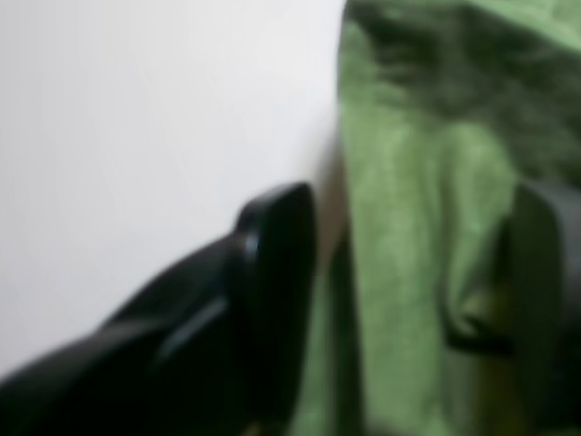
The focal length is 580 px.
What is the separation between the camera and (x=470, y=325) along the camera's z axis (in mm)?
106

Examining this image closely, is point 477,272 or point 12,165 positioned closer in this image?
point 477,272

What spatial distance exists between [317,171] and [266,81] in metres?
0.026

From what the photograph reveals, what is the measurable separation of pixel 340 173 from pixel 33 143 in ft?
0.242

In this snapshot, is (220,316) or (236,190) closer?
(220,316)

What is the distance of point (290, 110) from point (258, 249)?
6.2 centimetres

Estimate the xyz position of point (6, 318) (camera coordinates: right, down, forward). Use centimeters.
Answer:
(-6.2, 2.3, 14.6)

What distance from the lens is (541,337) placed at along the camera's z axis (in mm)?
83

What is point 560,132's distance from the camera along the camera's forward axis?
0.110 m

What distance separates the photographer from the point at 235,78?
0.150 m

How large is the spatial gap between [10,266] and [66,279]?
0.045 feet

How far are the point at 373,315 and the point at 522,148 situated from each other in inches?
1.80

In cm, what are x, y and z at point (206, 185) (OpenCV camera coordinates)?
(-1.8, -0.7, 14.4)

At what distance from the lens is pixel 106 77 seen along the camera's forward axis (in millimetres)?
157

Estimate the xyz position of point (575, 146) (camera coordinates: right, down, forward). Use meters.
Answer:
(0.057, -0.015, 0.109)

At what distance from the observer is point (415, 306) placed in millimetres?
106

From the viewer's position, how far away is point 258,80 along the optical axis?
0.486 feet

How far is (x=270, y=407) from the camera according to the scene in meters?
0.100

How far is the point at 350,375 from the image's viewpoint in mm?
116

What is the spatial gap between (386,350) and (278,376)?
2.0 cm
